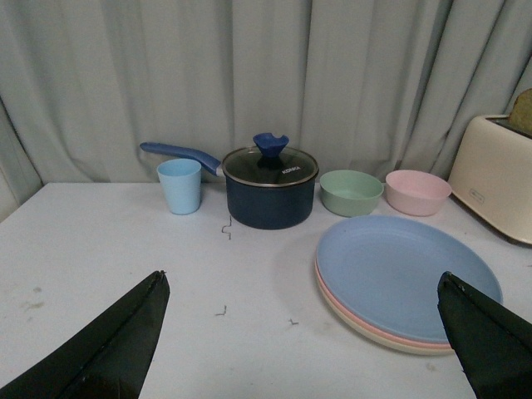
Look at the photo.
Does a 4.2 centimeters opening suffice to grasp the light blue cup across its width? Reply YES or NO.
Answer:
NO.
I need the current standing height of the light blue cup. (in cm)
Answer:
8.5
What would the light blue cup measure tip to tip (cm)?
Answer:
10.2
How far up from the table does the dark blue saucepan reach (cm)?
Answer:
13.7
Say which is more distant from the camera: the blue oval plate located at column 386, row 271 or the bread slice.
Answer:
bread slice
